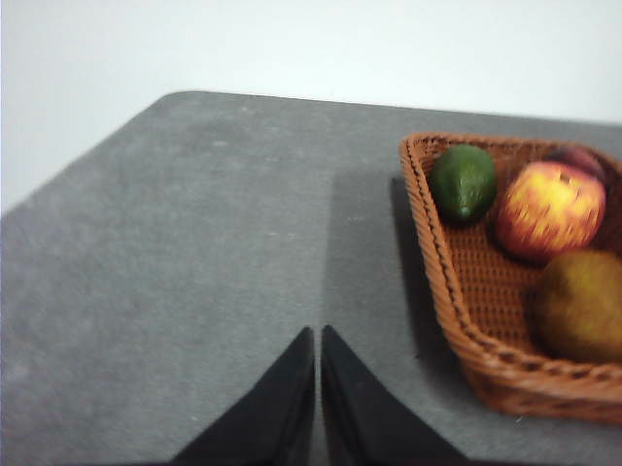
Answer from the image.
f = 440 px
Which piece, right or left, would the brownish round fruit at 580,306 land in if the picture were sliced top to bottom at a point between the green avocado at 464,182 and the brownish round fruit at 580,306?
Right
If the green avocado at 464,182 slid a bit rightward in the camera's view, would the room between it and the gripper become smaller or larger?
Larger
To tap the brownish round fruit at 580,306 on the edge nearest to the gripper, which edge should the gripper aim for, right or left as seen by the camera?
Left
Moving straight at a fixed speed, which of the brownish round fruit at 580,306 or the green avocado at 464,182 would take the camera fewer seconds to touch?
The brownish round fruit
When painting this scene from back to front, would the brownish round fruit at 580,306 be painted before the green avocado at 464,182?
No
